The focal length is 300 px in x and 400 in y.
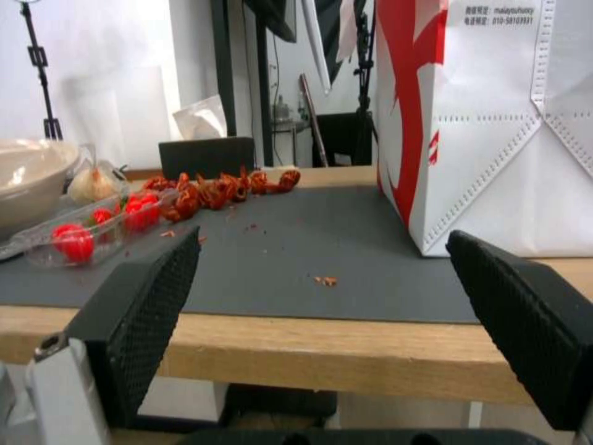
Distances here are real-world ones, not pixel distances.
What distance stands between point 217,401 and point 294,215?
3.012 ft

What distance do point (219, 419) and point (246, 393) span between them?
0.396 ft

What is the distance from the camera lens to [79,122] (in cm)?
91.3

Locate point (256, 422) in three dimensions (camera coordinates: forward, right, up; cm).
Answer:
(115.9, -16.4, -58.5)

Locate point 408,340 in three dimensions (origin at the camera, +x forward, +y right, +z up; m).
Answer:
(0.186, 0.069, -0.055)

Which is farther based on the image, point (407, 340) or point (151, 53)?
point (151, 53)

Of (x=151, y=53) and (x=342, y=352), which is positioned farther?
(x=151, y=53)

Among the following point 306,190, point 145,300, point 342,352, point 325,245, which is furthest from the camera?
point 306,190

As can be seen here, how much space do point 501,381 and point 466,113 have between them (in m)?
0.167

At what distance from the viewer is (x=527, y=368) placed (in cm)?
8.1

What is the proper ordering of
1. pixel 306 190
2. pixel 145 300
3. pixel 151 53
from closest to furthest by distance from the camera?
1. pixel 145 300
2. pixel 306 190
3. pixel 151 53

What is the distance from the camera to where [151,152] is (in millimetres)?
863

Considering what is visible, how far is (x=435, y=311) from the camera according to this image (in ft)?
0.683

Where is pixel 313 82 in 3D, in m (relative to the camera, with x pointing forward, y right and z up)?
(2.744, 0.143, 0.973)

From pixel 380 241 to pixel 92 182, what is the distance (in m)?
0.566

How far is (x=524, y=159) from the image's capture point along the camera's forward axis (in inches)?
10.02

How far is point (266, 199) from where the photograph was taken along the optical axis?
21.10 inches

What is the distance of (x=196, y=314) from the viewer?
23.0cm

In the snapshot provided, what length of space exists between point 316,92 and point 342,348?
2755mm

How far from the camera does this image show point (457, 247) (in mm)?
113

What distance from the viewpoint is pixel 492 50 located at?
9.54 inches

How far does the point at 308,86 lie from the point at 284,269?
258.9cm

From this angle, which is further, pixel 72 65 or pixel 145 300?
pixel 72 65
